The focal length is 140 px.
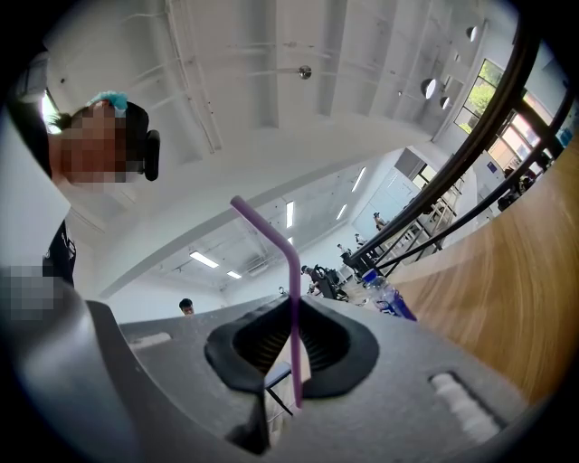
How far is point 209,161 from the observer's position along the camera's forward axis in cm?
191.5

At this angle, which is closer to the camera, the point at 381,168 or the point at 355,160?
the point at 355,160

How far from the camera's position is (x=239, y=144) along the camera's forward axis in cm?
210.8

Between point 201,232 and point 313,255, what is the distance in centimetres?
494.0

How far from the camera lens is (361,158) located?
2252 mm

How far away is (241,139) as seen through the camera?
2159 millimetres

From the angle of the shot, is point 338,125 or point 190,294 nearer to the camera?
point 338,125

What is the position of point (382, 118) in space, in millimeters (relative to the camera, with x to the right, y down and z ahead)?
(2889, -3554, 3191)

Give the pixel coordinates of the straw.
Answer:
[291, 298]

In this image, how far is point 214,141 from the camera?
72.57 inches

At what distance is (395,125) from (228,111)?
4973 millimetres

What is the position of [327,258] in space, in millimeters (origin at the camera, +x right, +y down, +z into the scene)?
(1528, 1264, 5775)

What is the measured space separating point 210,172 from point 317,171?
1.616 m

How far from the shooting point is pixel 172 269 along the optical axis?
3212 millimetres

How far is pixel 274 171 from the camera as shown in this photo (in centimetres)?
182.4

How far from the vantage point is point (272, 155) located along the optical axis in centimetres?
198.7

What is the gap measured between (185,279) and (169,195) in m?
3.512

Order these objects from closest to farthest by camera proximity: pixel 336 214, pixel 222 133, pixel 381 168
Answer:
pixel 222 133 < pixel 381 168 < pixel 336 214
